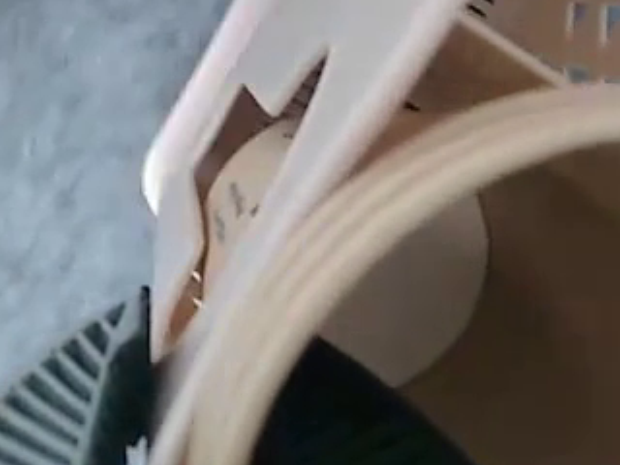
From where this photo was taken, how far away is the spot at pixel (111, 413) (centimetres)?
I'd say 10.4 centimetres.
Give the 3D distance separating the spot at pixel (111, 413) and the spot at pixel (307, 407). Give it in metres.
They're about 0.023 metres apart.
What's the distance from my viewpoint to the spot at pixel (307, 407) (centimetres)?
It's 10.8 centimetres away.
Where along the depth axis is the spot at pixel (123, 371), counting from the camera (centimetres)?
Its depth is about 11.3 centimetres.
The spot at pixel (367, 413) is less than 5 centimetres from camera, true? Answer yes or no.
no
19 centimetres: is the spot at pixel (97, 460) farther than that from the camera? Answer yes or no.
no
